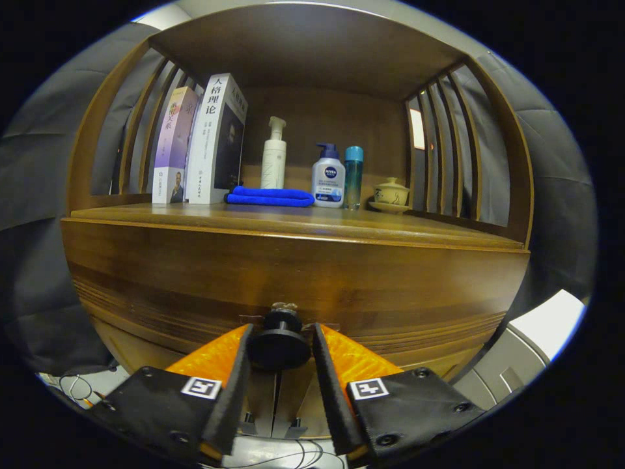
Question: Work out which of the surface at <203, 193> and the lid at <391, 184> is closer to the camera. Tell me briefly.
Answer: The surface at <203, 193> is the nearer one.

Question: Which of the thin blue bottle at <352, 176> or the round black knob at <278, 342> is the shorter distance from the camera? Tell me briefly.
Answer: The round black knob is nearer the lens.

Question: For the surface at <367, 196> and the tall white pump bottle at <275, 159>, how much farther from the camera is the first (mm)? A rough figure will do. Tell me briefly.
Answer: Just about 125 millimetres.

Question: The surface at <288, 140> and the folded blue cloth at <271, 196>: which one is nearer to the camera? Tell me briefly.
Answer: The closer one is the folded blue cloth at <271, 196>.

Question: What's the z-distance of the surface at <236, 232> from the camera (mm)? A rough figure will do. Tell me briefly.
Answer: Estimated at 135 millimetres.

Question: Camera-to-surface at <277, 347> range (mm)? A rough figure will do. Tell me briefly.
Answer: It's 112 millimetres away.

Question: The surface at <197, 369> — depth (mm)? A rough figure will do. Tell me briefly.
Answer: About 72 millimetres from the camera.

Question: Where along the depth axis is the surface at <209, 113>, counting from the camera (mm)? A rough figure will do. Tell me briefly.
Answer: Estimated at 240 millimetres.

